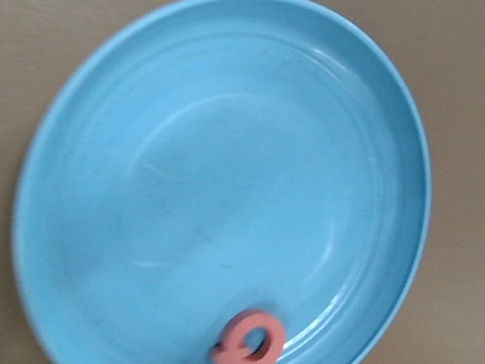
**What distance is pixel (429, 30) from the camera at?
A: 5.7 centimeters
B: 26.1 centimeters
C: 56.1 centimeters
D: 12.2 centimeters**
B

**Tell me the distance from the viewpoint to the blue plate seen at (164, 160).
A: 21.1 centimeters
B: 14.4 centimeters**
A

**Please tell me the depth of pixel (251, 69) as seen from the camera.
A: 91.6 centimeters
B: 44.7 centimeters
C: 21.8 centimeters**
C

